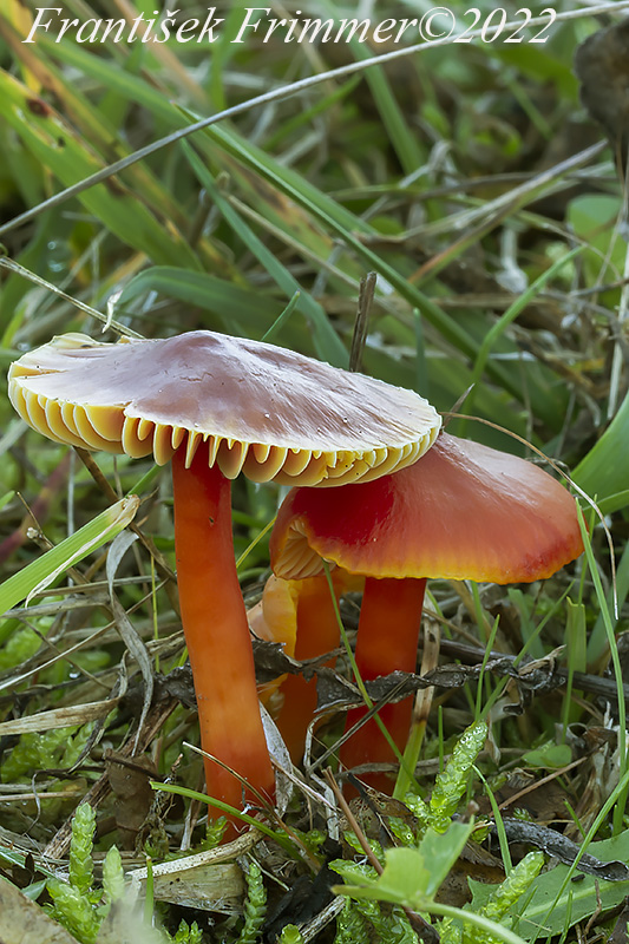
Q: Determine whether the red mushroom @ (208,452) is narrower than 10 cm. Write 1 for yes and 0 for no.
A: 1
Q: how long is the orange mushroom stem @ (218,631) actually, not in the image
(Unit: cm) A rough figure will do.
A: 4
